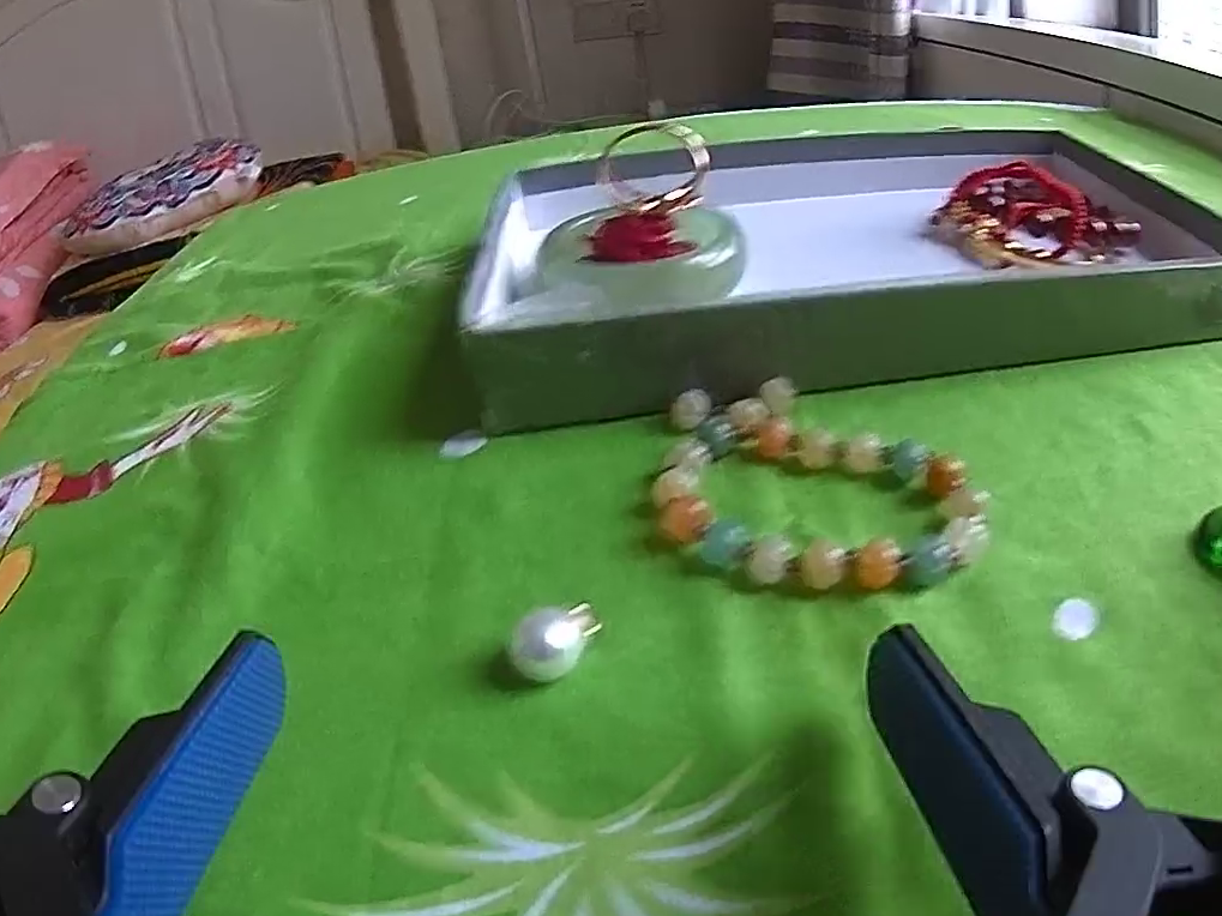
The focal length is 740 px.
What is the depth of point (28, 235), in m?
1.071
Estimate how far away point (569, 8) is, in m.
1.265
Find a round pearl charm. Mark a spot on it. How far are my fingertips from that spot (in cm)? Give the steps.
Where the fingertips would meet: pixel (575, 628), depth ≈ 13.1 cm
Round pearl charm: pixel (541, 644), depth ≈ 13.4 cm
Forward = object depth - fingertip depth = 13.4 - 13.1 = 0.3 cm
Right of the fingertips ≈ -0.6 cm
Down from the fingertips ≈ 0.4 cm
Distance = sqrt(forward^2 + right^2 + down^2) = sqrt(0.3^2 + (-0.6)^2 + 0.4^2) = 0.8 cm
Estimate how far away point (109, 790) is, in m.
0.069
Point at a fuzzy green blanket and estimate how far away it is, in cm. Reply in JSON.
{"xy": [581, 845], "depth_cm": 10.8}
